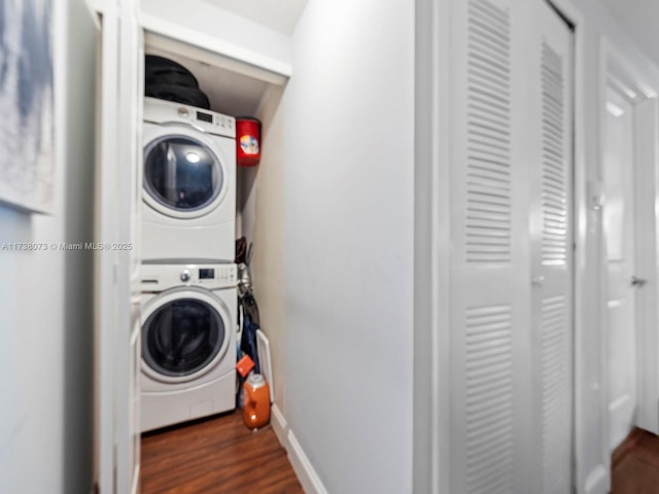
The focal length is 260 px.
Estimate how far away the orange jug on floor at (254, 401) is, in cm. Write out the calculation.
Endpoints: (253, 372), (253, 429)
Physical span ≈ 36.2 cm
Span in the image = 429 - 372 = 57 px
Depth = focal length × physical span / span in the image = 260 × 36.2 / 57 = 165.1 cm
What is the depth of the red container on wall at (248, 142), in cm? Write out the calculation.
Endpoints: (248, 117), (248, 166)
Physical span ≈ 38.1 cm
Span in the image = 166 - 117 = 49 px
Depth = focal length × physical span / span in the image = 260 × 38.1 / 49 = 202.2 cm
